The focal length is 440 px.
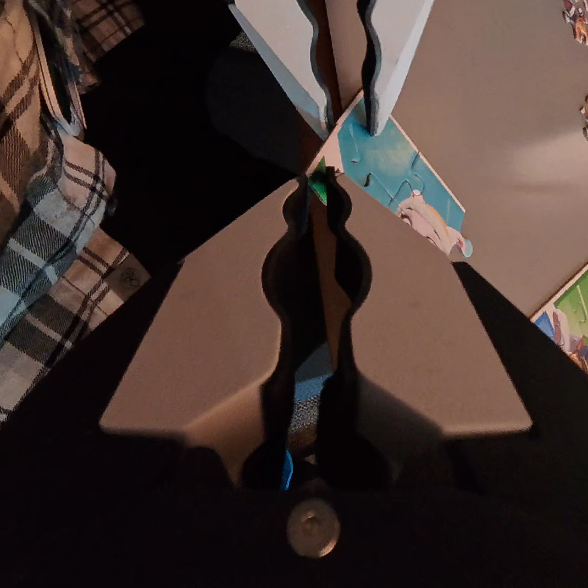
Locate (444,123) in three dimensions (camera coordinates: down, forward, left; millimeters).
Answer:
(-86, 206, -76)

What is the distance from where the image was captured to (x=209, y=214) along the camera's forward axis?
10.14 inches

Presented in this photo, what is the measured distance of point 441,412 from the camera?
6.8 cm

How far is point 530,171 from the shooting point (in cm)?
24.8

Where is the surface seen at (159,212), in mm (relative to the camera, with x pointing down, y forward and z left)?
(-46, 240, 72)

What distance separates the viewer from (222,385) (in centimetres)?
7.3

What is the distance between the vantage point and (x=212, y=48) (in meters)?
0.27

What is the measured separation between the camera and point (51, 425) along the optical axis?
0.07 metres

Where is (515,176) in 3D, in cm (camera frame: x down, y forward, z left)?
(-6.8, 23.7, -12.7)

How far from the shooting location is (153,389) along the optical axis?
73 millimetres

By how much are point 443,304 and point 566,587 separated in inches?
1.77

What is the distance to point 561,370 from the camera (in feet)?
0.24

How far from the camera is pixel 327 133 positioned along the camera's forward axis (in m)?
0.16
